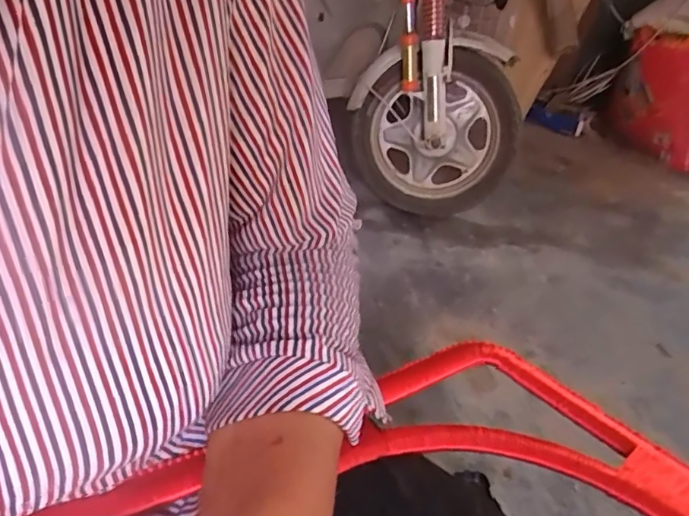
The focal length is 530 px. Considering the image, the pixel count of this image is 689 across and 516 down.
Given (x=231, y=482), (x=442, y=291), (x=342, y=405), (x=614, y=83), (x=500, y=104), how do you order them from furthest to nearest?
(x=614, y=83), (x=500, y=104), (x=442, y=291), (x=342, y=405), (x=231, y=482)

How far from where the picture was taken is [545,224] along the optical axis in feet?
4.78

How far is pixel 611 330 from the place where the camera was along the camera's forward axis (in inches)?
46.08

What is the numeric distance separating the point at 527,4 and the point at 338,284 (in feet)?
7.53

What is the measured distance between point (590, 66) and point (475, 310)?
1.65 meters

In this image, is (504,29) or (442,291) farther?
(504,29)

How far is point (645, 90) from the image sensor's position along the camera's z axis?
2087 millimetres

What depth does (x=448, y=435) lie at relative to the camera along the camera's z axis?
301 millimetres

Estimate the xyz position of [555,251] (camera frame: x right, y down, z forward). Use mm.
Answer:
(530, -16, 1337)

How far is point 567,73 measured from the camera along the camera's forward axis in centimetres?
236.1

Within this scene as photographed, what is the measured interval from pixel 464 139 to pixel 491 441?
1.15m

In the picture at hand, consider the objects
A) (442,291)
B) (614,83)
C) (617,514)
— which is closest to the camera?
(617,514)

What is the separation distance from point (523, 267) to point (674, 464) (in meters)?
1.02

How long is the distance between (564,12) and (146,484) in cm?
233.5

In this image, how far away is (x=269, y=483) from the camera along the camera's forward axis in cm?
20.9

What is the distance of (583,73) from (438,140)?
1403 mm

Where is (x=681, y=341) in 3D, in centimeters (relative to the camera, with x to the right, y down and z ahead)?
(67.0, 16.7, 105.9)

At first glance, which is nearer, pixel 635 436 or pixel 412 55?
pixel 635 436

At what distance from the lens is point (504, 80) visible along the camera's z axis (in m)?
1.31

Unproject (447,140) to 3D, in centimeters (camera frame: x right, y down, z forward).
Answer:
(25.3, -28.7, 130.5)

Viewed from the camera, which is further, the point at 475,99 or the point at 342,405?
the point at 475,99

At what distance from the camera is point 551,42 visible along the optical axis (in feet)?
6.88

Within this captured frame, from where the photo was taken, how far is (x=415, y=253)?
1295 mm
